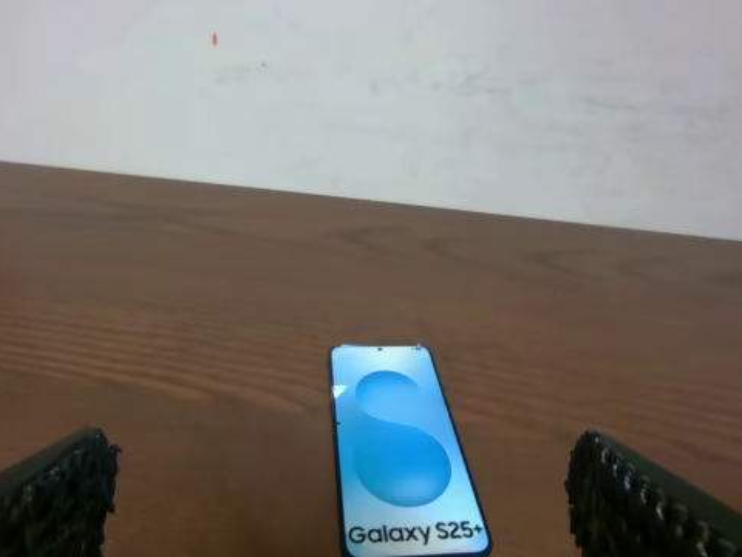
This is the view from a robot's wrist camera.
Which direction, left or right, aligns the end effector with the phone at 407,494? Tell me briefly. Horizontally, the phone at 407,494 is offset from the gripper to the right.
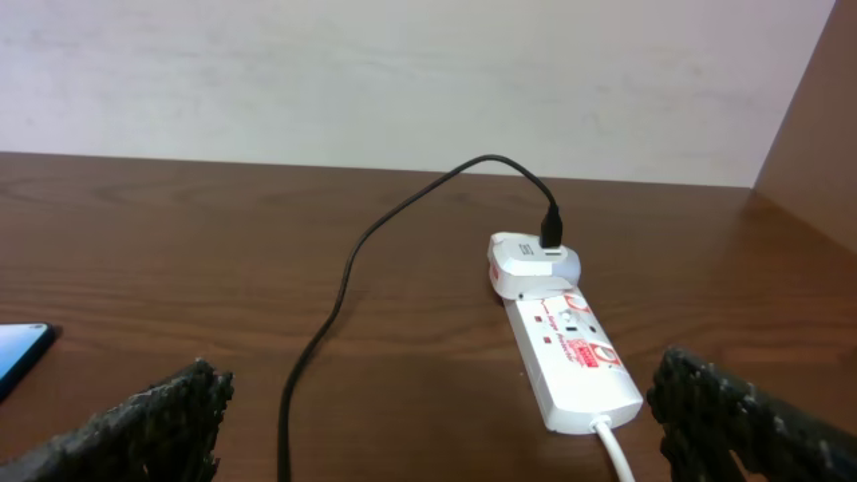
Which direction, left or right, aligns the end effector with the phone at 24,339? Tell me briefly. Horizontally, the phone at 24,339 is offset from the gripper to the left.
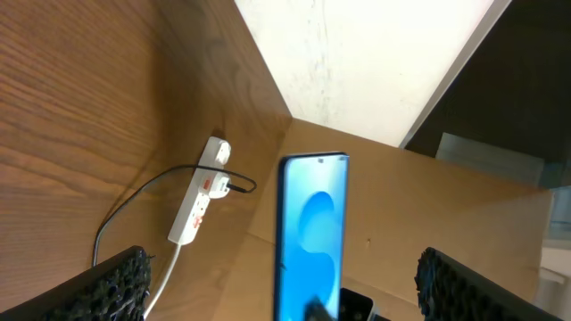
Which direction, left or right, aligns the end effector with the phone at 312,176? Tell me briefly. Horizontally, the phone at 312,176 is offset from the gripper to the right.
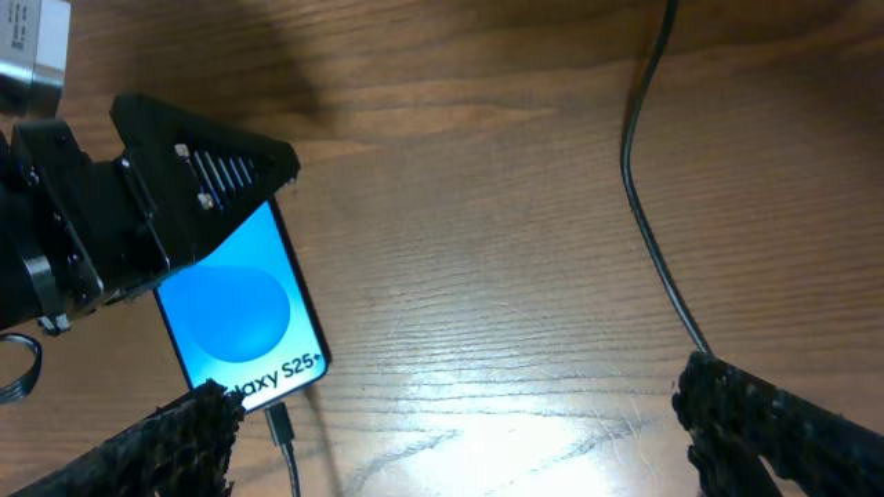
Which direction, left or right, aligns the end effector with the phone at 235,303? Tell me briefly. Horizontally, the phone at 235,303 is offset from the gripper to the left.
